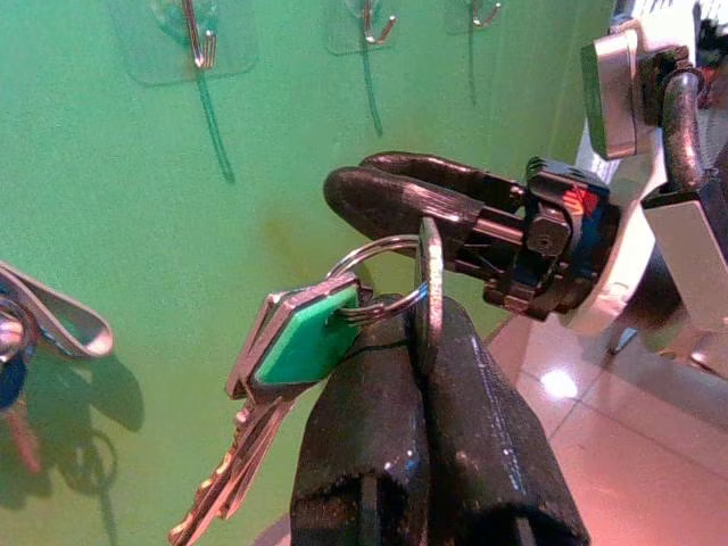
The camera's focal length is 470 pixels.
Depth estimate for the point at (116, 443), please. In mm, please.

209

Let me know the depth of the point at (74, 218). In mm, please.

164

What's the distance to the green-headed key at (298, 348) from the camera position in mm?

80

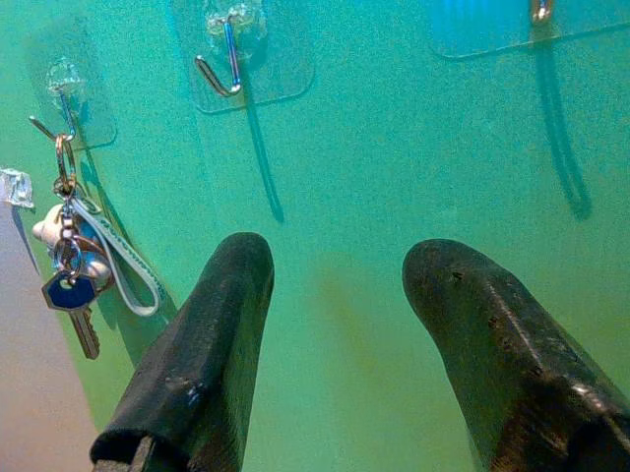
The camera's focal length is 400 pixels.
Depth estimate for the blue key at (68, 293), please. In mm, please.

184

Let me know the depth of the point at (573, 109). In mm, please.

102

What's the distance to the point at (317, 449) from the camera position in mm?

183

